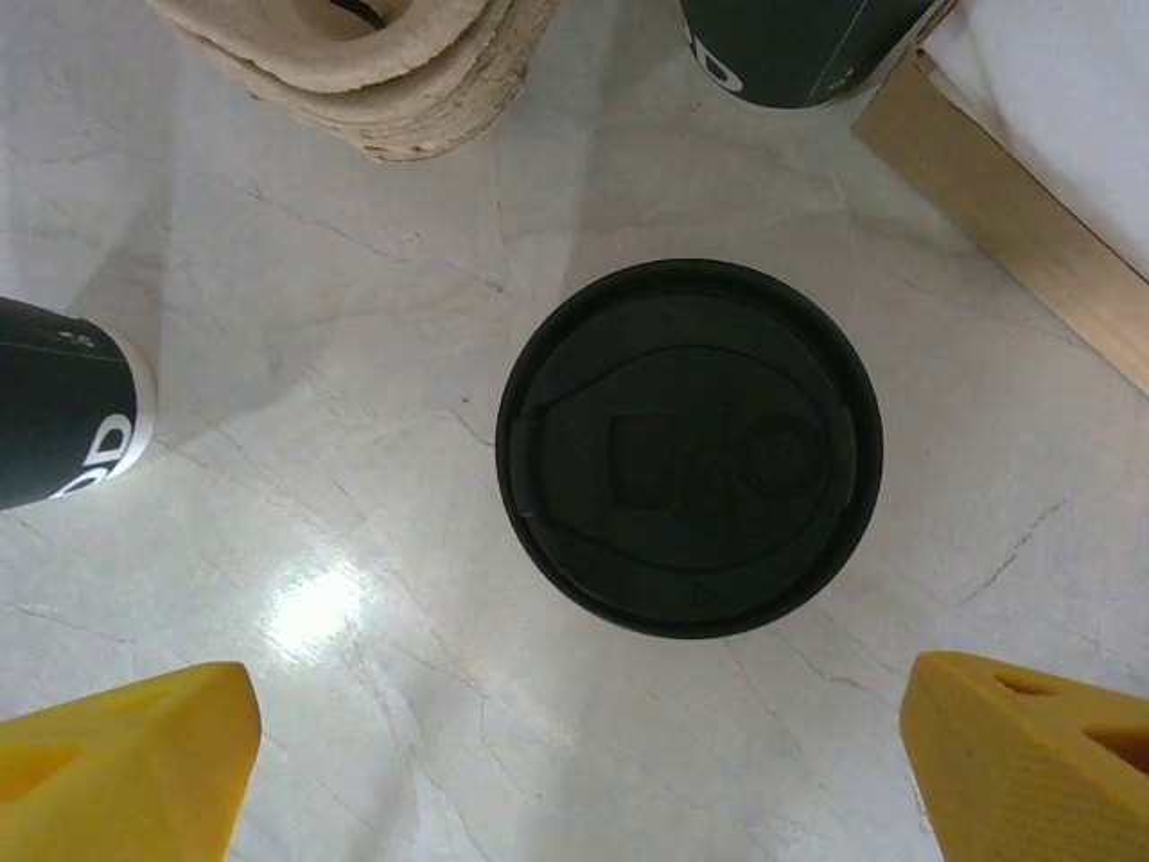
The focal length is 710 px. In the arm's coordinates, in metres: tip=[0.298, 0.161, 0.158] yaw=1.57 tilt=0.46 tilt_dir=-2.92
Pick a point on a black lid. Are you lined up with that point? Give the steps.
Black lid: at (688, 439)
Going straight down, the gripper lands at: (608, 587)
Gap right in the picture ≈ 0.018 m
Gap up in the picture ≈ 0.033 m
Picture right, in the arm's axes = (cos(yaw), sin(yaw)) = (cos(1.57), sin(1.57)) = (0.001, 1.000)
Picture up, in the arm's axes = (-sin(yaw), cos(yaw)) = (-1.000, 0.001)
Move = gap right * picture right + gap up * picture up = 0.018 * (0.001, 1.000) + 0.033 * (-1.000, 0.001) = (-0.033, 0.018) m
Goal = tip + move = (0.298, 0.161) + (-0.033, 0.018) = (0.265, 0.179) m
Length of the move = sqrt((-0.033)^2 + 0.018^2) = 0.038 m
Lined up (within 0.02 m)? 0.038 >= 0.02, so no
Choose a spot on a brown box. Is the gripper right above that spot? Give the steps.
Brown box: at (927, 139)
Going straight down, the gripper lands at: (608, 587)
Gap right in the picture ≈ 0.086 m
Gap up in the picture ≈ 0.112 m
Picture right, in the arm's axes = (cos(yaw), sin(yaw)) = (cos(1.57), sin(1.57)) = (0.001, 1.000)
Picture up, in the arm's axes = (-sin(yaw), cos(yaw)) = (-1.000, 0.001)
Move = gap right * picture right + gap up * picture up = 0.086 * (0.001, 1.000) + 0.112 * (-1.000, 0.001) = (-0.112, 0.086) m
Goal = tip + move = (0.298, 0.161) + (-0.112, 0.086) = (0.186, 0.247) m
Length of the move = sqrt((-0.112)^2 + 0.086^2) = 0.141 m
Lined up (within 0.02 m)? 0.141 >= 0.02, so no
